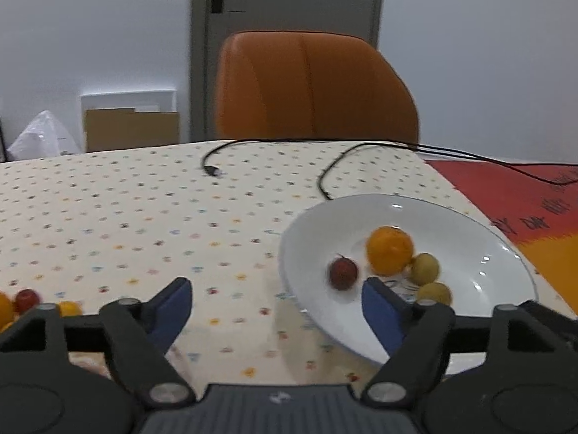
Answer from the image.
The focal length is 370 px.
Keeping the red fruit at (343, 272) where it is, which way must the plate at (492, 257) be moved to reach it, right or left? left
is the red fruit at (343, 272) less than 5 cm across yes
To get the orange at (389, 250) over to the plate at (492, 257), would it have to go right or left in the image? right
